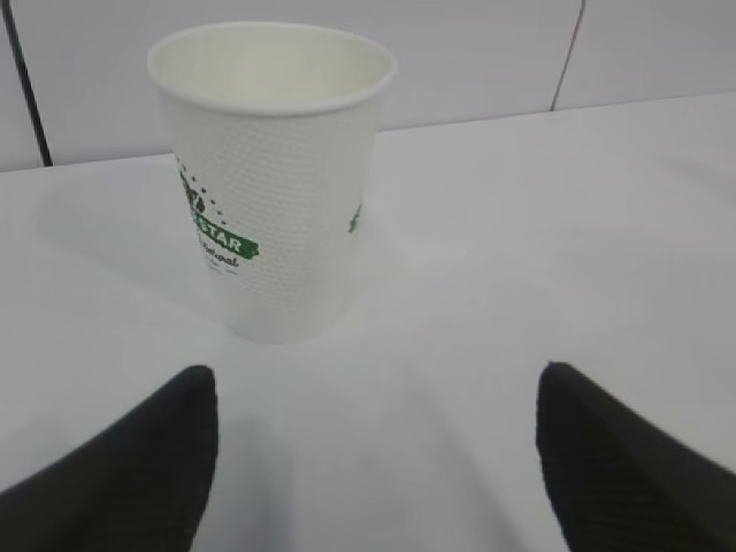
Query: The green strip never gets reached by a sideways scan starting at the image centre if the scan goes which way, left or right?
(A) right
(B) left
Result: (A)
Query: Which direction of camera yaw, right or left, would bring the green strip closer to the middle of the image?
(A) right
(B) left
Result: (B)
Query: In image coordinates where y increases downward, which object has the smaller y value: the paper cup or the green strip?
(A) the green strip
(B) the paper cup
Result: (B)
